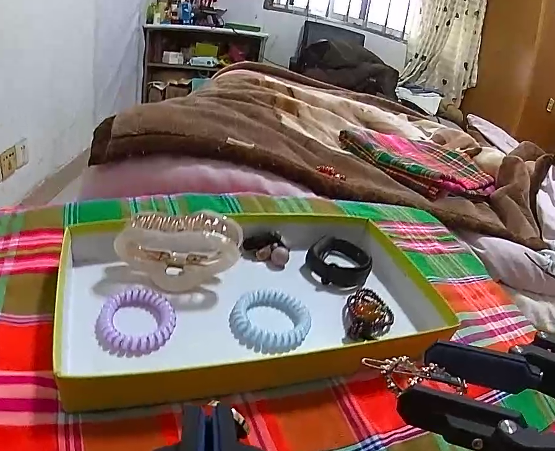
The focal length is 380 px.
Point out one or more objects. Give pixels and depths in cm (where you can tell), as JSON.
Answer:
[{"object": "gold hair clip", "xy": [410, 370]}, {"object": "blue coil tie", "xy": [269, 319]}, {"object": "brown blanket", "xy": [274, 132], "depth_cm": 65.9}, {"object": "bead bracelet", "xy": [368, 313]}, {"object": "purple coil tie", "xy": [136, 321]}, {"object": "yellow-green tray", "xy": [212, 383], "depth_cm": 18.6}]

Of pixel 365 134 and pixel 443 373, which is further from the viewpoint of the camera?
pixel 365 134

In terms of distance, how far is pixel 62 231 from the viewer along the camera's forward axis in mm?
303

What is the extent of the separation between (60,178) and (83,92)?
0.418 metres

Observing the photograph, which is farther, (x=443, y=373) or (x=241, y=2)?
(x=241, y=2)

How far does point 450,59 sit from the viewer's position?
7.681 ft

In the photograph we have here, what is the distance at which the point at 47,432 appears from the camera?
0.147 m

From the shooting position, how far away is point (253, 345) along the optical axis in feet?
0.768

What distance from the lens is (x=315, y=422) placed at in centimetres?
19.7

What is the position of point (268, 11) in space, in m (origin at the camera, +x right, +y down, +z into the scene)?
(0.010, -1.513, 2.371)

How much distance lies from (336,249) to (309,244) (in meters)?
0.028

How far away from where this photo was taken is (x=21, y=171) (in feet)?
3.596

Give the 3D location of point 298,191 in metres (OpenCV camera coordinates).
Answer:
(0.031, -0.050, 0.550)

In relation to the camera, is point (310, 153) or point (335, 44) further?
point (335, 44)

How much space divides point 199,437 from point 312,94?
1.195 m

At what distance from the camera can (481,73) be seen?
7.367ft

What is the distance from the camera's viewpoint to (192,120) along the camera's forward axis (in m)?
0.569

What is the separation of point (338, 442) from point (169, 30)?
2432 mm
